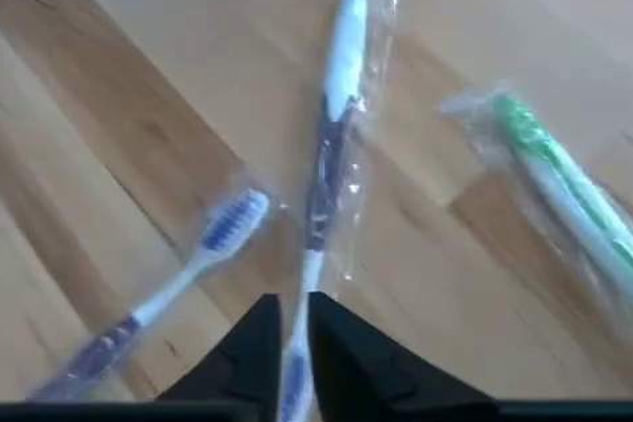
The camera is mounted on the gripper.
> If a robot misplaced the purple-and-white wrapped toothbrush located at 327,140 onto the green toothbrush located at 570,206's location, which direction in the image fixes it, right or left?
left
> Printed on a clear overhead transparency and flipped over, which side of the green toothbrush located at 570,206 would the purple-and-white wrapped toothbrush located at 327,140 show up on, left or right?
right
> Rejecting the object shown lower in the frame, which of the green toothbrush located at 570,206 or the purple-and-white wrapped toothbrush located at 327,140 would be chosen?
the purple-and-white wrapped toothbrush
